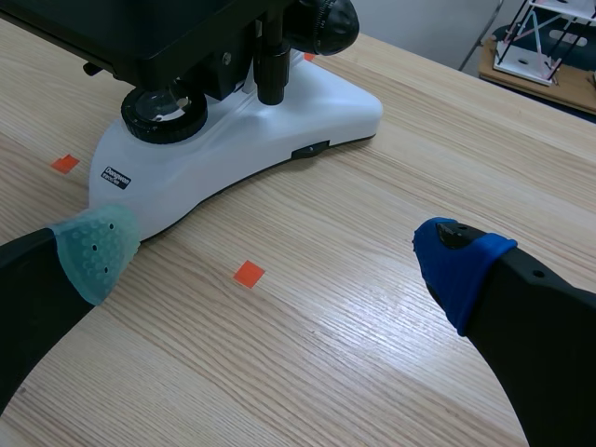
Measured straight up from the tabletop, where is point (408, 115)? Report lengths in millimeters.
It's 0 millimetres up.
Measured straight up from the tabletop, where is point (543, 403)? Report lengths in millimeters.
It's 208 millimetres up.
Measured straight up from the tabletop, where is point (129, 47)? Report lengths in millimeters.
It's 182 millimetres up.
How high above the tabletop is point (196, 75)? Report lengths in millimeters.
It's 100 millimetres up.
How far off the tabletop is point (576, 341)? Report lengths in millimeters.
Its height is 223 millimetres.
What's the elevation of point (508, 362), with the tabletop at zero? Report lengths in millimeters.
Its height is 201 millimetres.
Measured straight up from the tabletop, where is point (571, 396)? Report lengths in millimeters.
It's 216 millimetres up.
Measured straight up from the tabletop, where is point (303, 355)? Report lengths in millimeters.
Its height is 0 millimetres.
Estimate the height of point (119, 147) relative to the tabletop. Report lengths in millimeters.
Its height is 64 millimetres.
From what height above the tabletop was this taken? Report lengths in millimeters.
The camera is at 283 millimetres.
